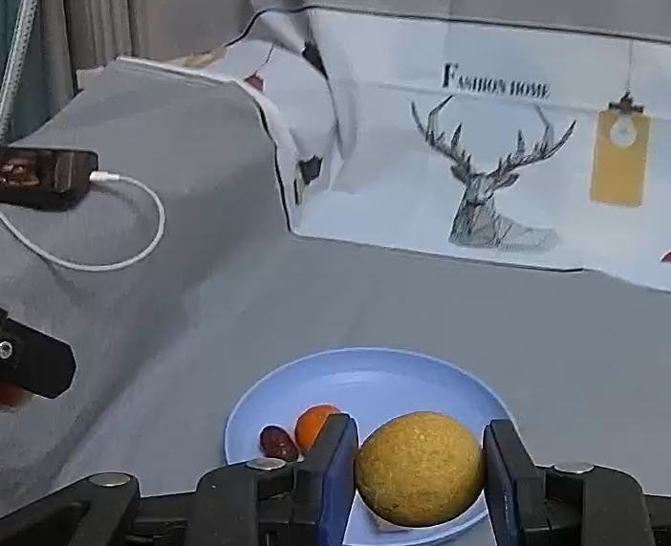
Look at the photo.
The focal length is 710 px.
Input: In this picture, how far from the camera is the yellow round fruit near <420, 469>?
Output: around 12.6cm
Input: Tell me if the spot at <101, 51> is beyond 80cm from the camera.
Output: yes
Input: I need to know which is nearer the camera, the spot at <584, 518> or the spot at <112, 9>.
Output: the spot at <584, 518>
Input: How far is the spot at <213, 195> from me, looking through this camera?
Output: around 64.8cm
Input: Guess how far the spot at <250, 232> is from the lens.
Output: around 72.7cm
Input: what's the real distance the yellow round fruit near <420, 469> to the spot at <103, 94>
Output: around 67.6cm
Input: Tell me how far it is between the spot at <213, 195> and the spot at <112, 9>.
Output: around 67.2cm
